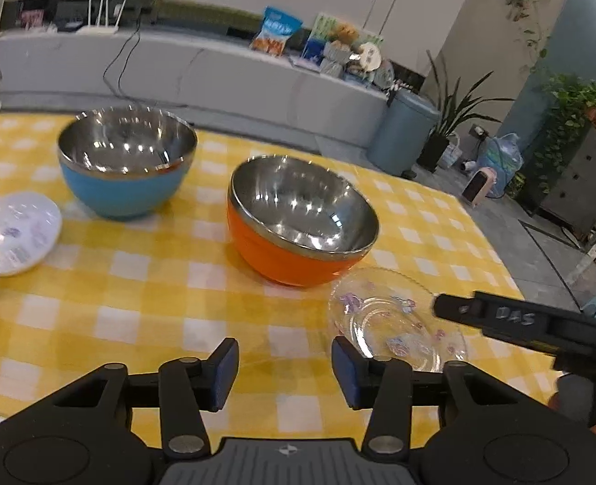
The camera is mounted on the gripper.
does point (82, 91) exceed 50 centimetres in distance from the camera
(A) No
(B) Yes
-> B
does point (381, 250) exceed 22 centimetres in distance from the camera
(A) No
(B) Yes
-> B
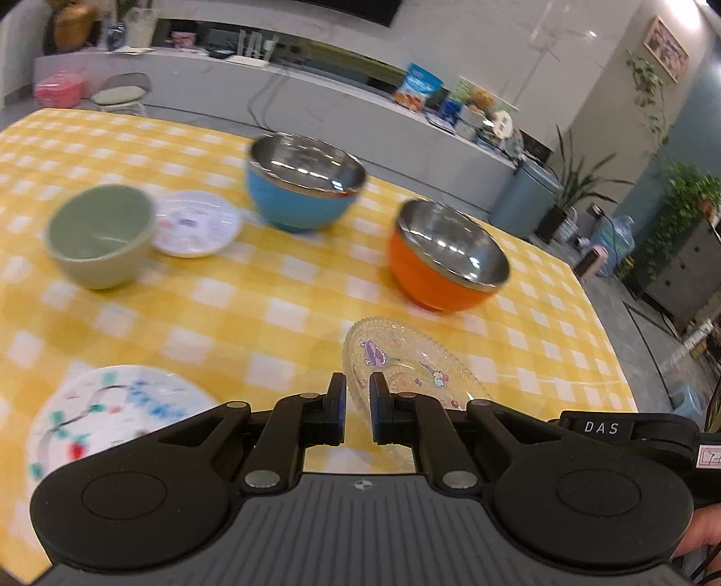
does point (524, 97) exceed 60 centimetres in distance from the camera
(A) Yes
(B) No
-> A
does point (447, 55) exceed 70 centimetres in distance from the camera
(A) Yes
(B) No
-> A
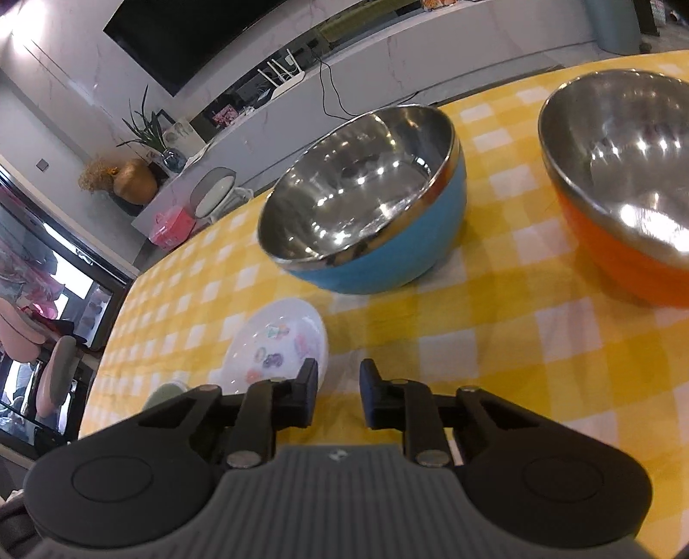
does point (128, 164) exceed 80 centimetres in distance from the camera
(A) No
(B) Yes
-> B
does point (504, 49) exceed 40 centimetres in distance from the camera
(A) No
(B) Yes
-> B
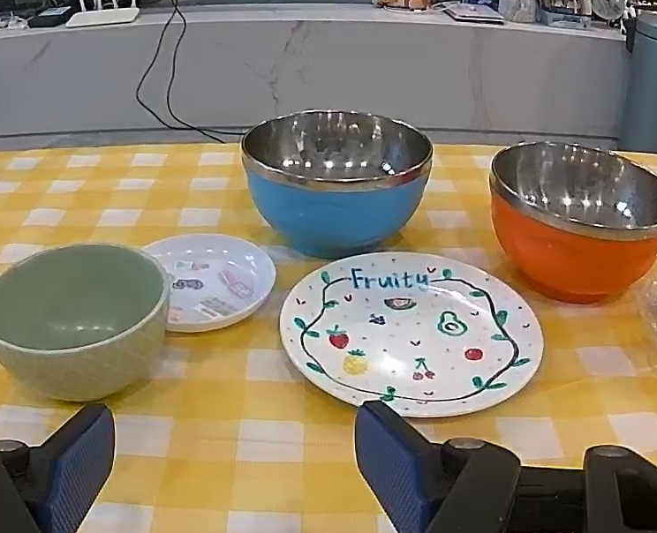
does point (581, 371) exceed 20 centimetres in distance from the camera
(A) No
(B) Yes
-> B
does point (63, 216) exceed 90 centimetres in distance from the camera
(A) No
(B) Yes
-> A
